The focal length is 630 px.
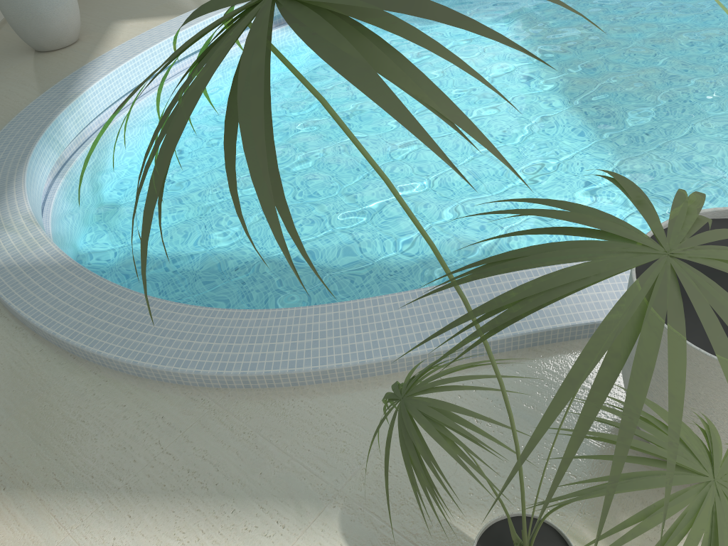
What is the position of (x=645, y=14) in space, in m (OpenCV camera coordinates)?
(2.37, -2.18, 5.32)

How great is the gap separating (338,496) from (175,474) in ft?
1.89

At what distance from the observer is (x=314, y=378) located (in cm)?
235

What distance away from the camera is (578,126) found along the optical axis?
13.3 ft

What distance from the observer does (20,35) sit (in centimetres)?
551

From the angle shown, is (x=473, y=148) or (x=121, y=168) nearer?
(x=473, y=148)

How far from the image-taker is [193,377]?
239cm

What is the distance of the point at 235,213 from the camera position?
3771 mm

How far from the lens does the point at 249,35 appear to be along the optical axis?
580 millimetres

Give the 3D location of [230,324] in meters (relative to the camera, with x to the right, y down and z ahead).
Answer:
(-0.54, 0.21, 2.55)

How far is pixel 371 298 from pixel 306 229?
111cm

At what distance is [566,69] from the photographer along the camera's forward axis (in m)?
4.71

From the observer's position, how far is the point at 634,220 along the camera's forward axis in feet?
10.8

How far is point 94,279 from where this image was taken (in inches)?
114

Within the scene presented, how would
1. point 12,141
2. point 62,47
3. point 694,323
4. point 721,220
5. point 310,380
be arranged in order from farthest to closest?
point 62,47, point 12,141, point 310,380, point 721,220, point 694,323

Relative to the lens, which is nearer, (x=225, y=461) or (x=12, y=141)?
(x=225, y=461)

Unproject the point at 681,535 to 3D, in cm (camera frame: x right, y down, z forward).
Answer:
(50, 42, 100)

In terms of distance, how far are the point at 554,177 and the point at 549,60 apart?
1660 millimetres

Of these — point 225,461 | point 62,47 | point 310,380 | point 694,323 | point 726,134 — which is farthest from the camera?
point 62,47

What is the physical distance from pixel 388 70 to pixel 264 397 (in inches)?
77.8

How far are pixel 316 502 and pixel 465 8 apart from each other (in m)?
5.22

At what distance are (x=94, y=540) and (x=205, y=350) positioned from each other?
2.47 ft

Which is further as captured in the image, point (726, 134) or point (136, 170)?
point (136, 170)
